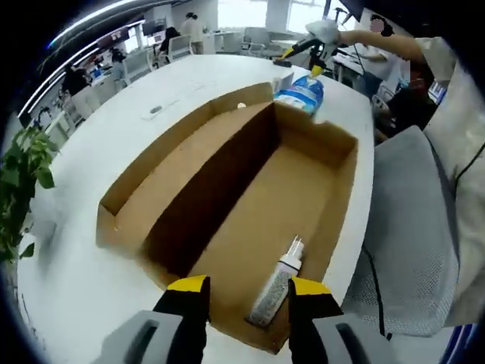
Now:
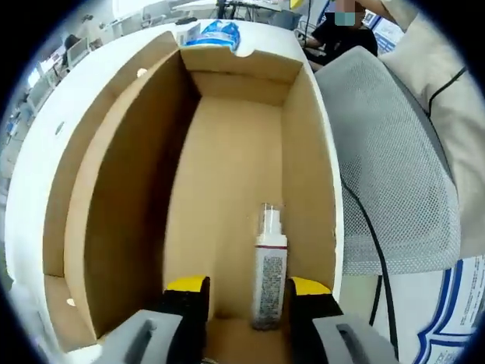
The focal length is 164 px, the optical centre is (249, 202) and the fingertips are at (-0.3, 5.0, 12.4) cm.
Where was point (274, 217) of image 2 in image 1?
[299, 246]
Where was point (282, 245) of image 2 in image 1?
[295, 267]
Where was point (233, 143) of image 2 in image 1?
[292, 187]
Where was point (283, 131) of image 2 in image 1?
[331, 189]
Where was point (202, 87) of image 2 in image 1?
[283, 134]
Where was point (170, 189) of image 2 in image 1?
[230, 208]
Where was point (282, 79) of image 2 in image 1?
[341, 149]
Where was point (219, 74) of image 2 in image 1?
[297, 131]
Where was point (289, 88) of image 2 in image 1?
[344, 158]
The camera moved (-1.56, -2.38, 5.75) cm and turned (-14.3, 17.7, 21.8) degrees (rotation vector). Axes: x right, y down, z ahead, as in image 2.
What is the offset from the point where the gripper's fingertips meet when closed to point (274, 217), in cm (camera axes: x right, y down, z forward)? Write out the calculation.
In image 1: (299, 246)
Lens distortion: small
Without the rotation = (299, 246) rotated by (14.3, -17.7, -21.8) degrees = (251, 193)
Shift in y = 193 - 217 = -24 px
Pixels from centre = 193 - 202 = -9 px
Depth = (focal length * move down - pixels from centre * move ahead) / shift = (164 * (-2.38) - (-9) * 5.75) / (-24) = (-390.32 - (-51.75)) / (-24) = -338.57 / (-24) = 14.1 cm
Right of the camera = (x - centre x) * depth / focal length = (274 - 249) * 14.1 / 164 = 2.1 cm
Down from the camera = (y - centre y) * depth / focal length = (217 - 202) * 14.1 / 164 = 1.3 cm
From the fingertips = (right, down, depth) - fingertips = (2.1, 1.3, 14.1) - (-0.3, 5.0, 12.4) = (2.4, -3.7, 1.7) cm
Would the fingertips close on that exact spot? no
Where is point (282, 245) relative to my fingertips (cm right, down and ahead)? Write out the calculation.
In image 1: (295, 267)
Lens distortion: small
Without the rotation = (295, 267) rotated by (14.3, -17.7, -21.8) degrees = (254, 212)
Shift in y = 212 - 245 = -33 px
Pixels from centre = 212 - 202 = 10 px
Depth = (focal length * move down - pixels from centre * move ahead) / shift = (164 * (-2.38) - 10 * 5.75) / (-33) = (-390.32 - 57.5) / (-33) = -447.82 / (-33) = 13.6 cm
Right of the camera = (x - centre x) * depth / focal length = (282 - 249) * 13.6 / 164 = 2.7 cm
Down from the camera = (y - centre y) * depth / focal length = (245 - 202) * 13.6 / 164 = 3.6 cm
From the fingertips = (right, down, depth) - fingertips = (2.7, 3.6, 13.6) - (-0.3, 5.0, 12.4) = (3.0, -1.4, 1.2) cm
Would the fingertips close on that exact spot? maybe
